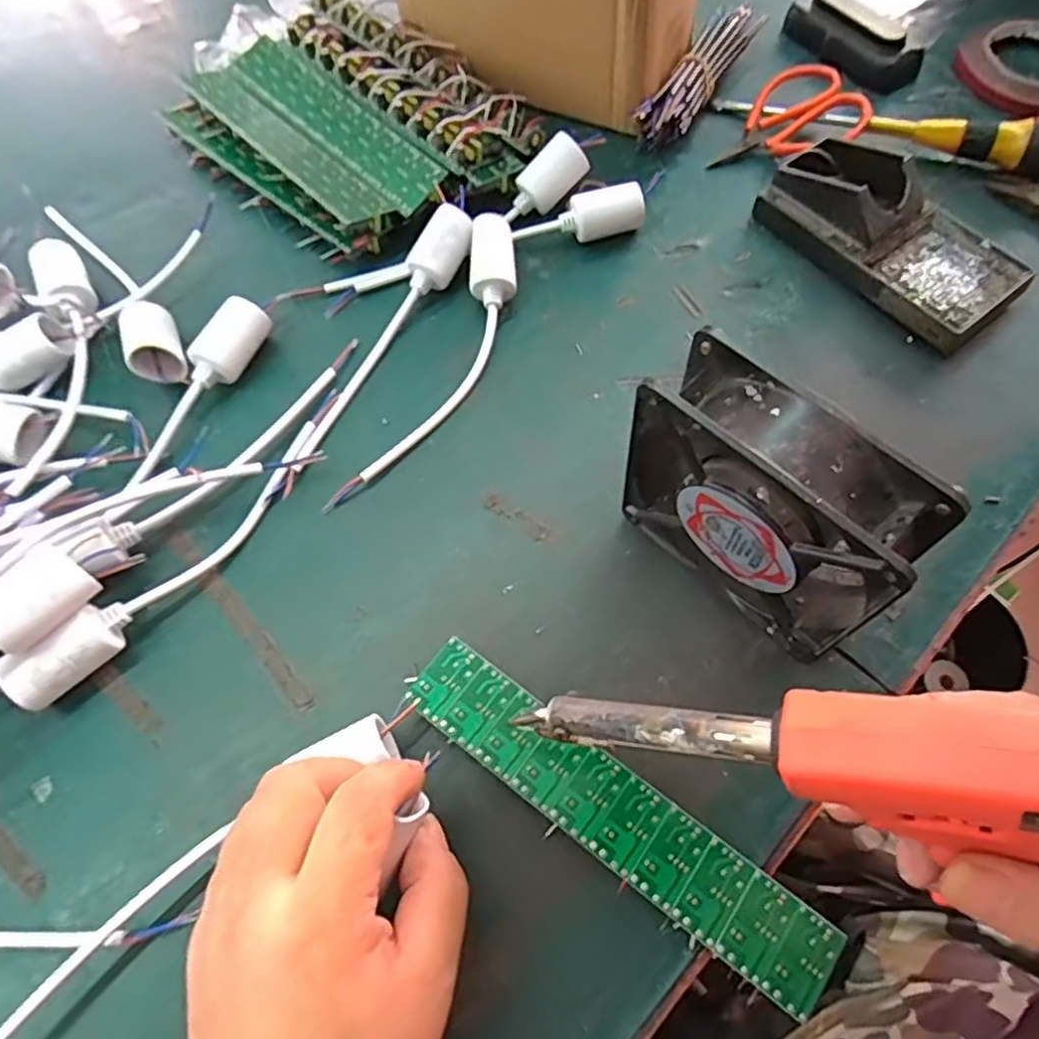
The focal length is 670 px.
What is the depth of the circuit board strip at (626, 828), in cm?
29.0
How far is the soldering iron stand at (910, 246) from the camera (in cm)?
41.6
